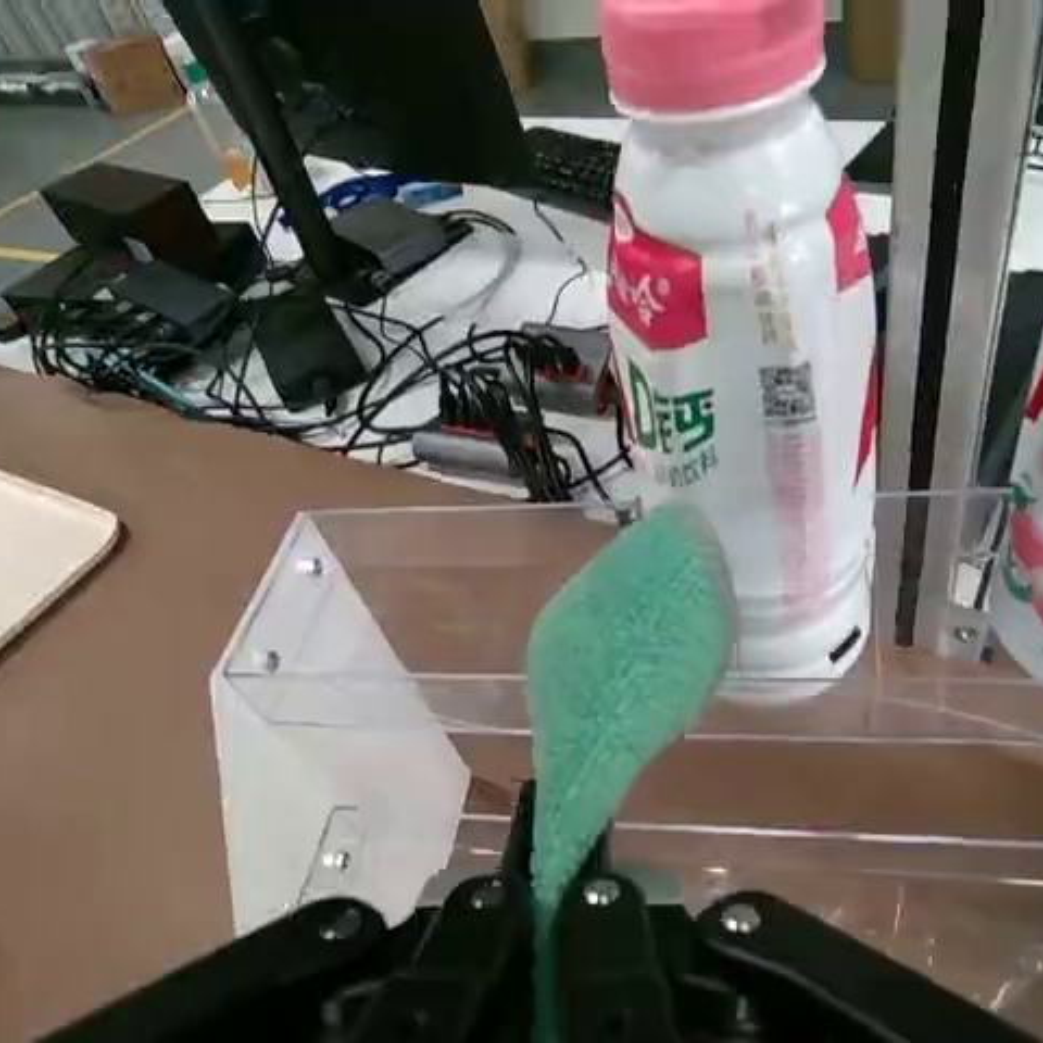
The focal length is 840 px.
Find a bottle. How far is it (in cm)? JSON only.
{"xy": [742, 303], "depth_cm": 16.6}
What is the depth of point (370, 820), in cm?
36.3
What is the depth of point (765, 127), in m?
0.151
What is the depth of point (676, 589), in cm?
15.9
